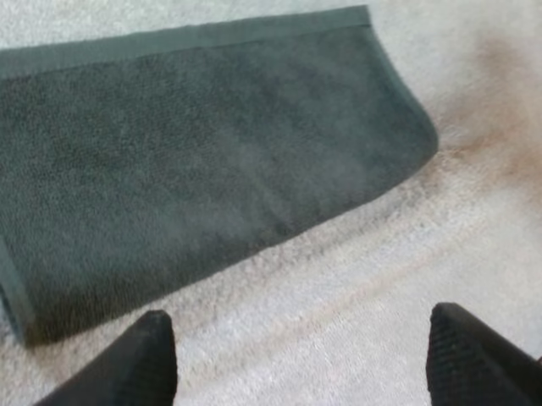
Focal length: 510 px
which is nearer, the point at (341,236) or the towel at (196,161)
the towel at (196,161)
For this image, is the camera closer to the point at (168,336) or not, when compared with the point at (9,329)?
yep
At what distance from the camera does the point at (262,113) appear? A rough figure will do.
It's roughly 33 centimetres from the lens.
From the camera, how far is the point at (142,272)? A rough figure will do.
27 centimetres, roughly.
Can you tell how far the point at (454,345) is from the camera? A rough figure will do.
The depth is 9 centimetres.
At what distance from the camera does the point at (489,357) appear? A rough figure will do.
It's 8 centimetres away.
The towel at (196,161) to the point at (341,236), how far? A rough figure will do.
They're about 11 centimetres apart.
